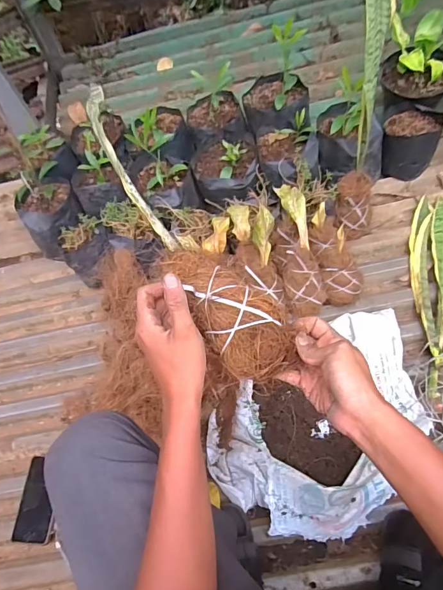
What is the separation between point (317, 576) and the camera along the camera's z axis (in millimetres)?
613

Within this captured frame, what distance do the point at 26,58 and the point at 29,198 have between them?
85.8 centimetres

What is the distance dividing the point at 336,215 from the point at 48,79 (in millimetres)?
1209

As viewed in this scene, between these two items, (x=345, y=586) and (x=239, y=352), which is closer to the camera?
(x=239, y=352)

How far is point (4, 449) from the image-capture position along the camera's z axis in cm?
86.5

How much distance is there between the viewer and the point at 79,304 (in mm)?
1015

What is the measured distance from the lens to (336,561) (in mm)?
628

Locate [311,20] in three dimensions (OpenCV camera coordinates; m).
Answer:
(0.299, -0.882, 1.436)

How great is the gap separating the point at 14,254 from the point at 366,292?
0.971 metres

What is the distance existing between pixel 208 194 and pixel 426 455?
0.778 meters

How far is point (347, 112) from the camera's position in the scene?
0.965 metres

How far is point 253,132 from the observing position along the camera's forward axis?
1000 millimetres

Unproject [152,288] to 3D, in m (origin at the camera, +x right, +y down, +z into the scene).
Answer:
(-0.074, -0.004, 0.445)

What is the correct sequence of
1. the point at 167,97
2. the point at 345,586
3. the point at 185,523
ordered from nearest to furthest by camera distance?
1. the point at 185,523
2. the point at 345,586
3. the point at 167,97

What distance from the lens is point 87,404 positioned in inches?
32.31

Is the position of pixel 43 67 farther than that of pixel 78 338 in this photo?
Yes

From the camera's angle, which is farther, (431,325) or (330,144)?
(330,144)

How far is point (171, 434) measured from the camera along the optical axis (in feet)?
1.307

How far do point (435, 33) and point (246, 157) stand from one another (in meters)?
0.498

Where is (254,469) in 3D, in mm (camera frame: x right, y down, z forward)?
(59, 315, 689)

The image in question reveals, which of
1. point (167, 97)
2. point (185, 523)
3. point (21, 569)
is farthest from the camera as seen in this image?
point (167, 97)

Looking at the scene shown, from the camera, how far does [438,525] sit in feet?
1.076

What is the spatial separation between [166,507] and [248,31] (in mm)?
1558
